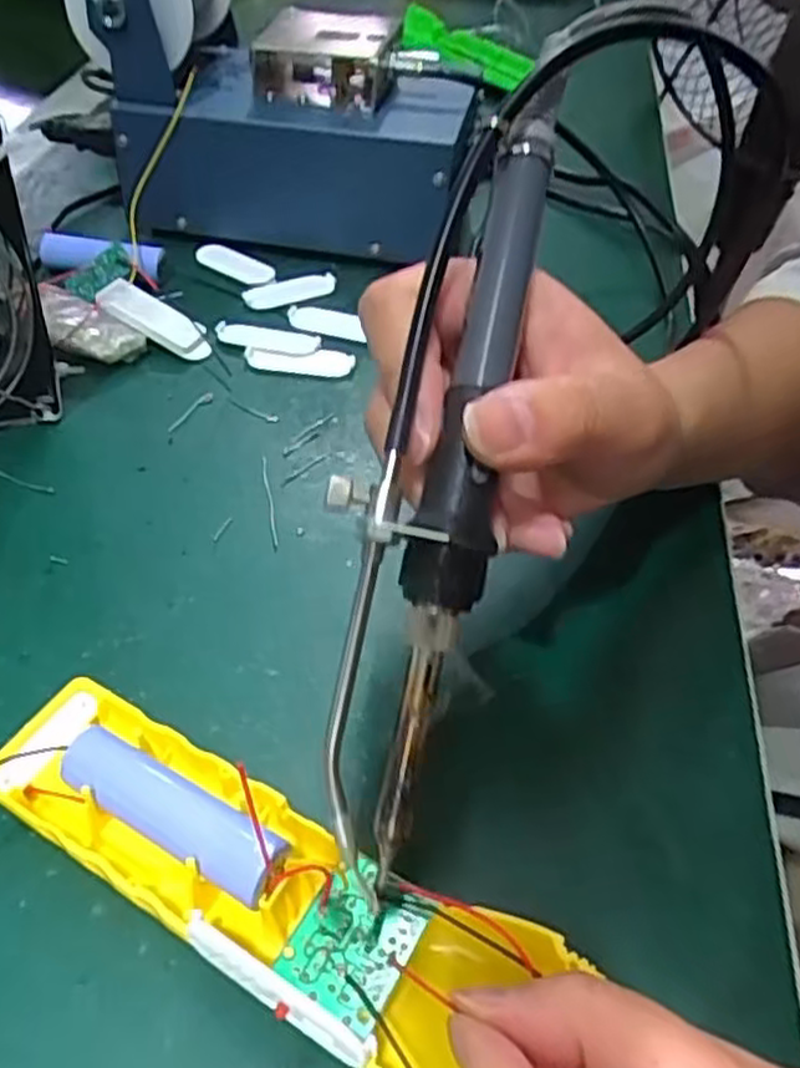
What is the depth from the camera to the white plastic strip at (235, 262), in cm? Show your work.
Edges: (197, 249), (272, 281)
Real span across the line of sight ≈ 4.4 cm
Span in pixels = √((272 − 197)² + (281 − 249)²) = 82 px
Focal length ≈ 860 px
Distance from the camera = focal length × real span / span in pixels = 860 × 4.4 / 82 = 46.1 cm
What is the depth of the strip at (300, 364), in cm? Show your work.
Edges: (246, 362), (356, 363)
Real span across the line of sight ≈ 5.3 cm
Span in pixels = √((356 − 246)² + (363 − 362)²) = 110 px
Distance from the camera = focal length × real span / span in pixels = 860 × 5.3 / 110 = 41.4 cm
